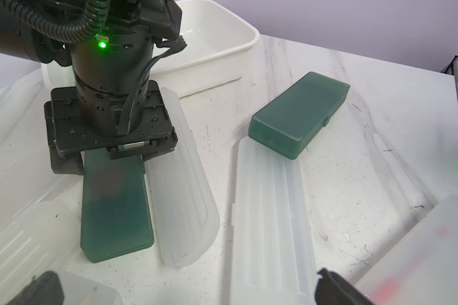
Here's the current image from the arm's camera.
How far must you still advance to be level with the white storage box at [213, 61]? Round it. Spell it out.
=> Fourteen inches.
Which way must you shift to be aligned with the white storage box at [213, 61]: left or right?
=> Right.
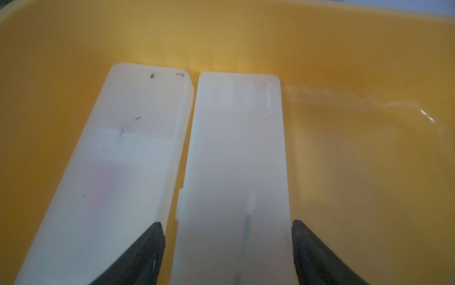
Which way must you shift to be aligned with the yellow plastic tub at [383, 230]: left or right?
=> Right.
